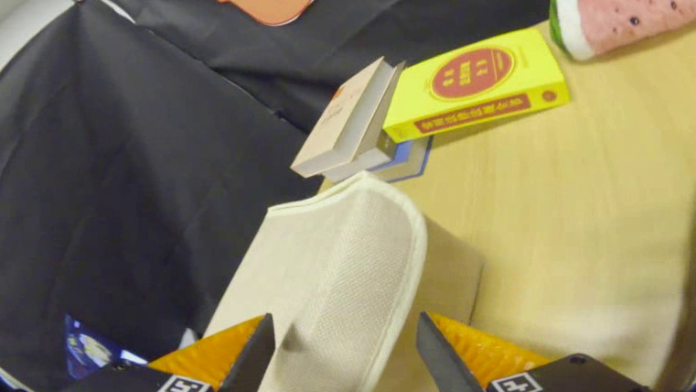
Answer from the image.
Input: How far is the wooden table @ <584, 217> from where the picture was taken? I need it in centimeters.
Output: Approximately 19.2 cm.
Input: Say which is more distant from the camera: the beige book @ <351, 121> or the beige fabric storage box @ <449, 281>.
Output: The beige book.
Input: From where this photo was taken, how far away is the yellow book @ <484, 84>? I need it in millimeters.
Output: Approximately 328 mm.
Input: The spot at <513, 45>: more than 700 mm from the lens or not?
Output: No.
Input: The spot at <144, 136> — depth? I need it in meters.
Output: Approximately 0.855 m.
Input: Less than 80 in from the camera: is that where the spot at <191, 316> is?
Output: Yes.
